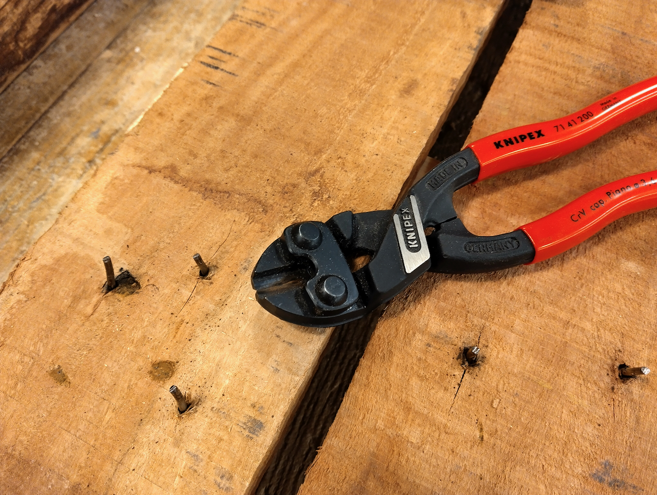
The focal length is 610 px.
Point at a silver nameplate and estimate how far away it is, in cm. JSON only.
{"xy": [411, 236], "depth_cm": 19.9}
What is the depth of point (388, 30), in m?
0.26
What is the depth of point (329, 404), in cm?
25.2
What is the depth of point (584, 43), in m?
0.26
